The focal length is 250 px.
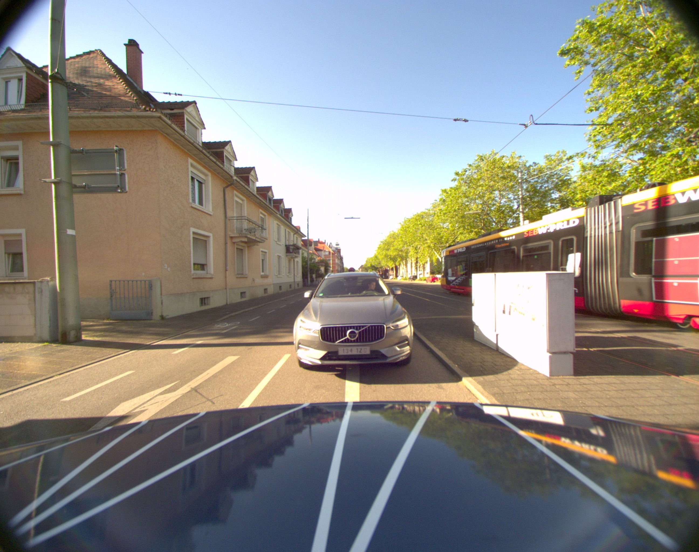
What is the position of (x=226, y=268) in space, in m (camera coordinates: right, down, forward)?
(-7.03, -0.56, 13.90)

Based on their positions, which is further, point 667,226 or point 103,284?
point 103,284

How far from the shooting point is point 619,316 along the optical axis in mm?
6317

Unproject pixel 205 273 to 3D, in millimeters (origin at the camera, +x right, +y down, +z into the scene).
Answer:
(-7399, -269, 12485)

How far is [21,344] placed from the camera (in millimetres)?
5792

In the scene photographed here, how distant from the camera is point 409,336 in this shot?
3860 millimetres

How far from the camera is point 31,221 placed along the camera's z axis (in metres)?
9.21

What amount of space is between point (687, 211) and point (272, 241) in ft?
73.1

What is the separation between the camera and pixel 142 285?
9.27m

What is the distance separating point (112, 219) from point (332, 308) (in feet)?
33.3

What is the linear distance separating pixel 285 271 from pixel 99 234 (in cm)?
1703

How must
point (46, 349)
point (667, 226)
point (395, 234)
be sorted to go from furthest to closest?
point (395, 234) → point (46, 349) → point (667, 226)

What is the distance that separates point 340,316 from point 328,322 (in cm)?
33

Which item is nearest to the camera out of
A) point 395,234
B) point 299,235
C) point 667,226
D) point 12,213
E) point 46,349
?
point 667,226

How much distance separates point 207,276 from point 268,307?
3497 mm

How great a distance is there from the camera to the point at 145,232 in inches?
363

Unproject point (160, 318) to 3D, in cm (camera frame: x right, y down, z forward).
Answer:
(-714, 148, 918)

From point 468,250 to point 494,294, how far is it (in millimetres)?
10881

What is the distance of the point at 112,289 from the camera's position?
30.4 ft

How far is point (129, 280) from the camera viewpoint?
365 inches

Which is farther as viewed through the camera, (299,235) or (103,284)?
(299,235)

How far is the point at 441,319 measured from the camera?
8291 mm
